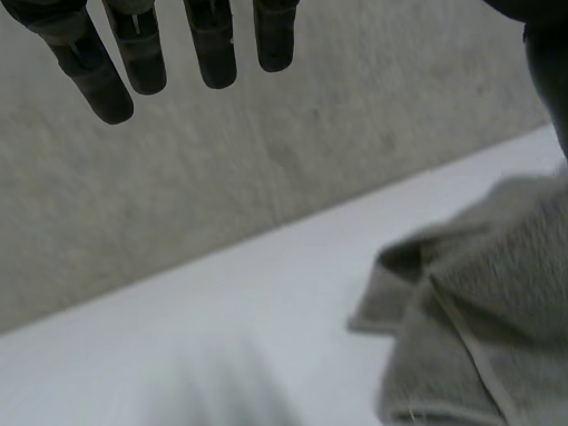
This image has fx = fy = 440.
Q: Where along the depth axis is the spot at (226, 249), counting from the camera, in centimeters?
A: ~65.8 centimetres
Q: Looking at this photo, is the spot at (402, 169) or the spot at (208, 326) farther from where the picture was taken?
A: The spot at (402, 169)
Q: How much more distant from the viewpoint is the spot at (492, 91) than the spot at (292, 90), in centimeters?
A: ~12.0 centimetres
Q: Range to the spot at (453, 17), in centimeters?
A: ~72.3 centimetres
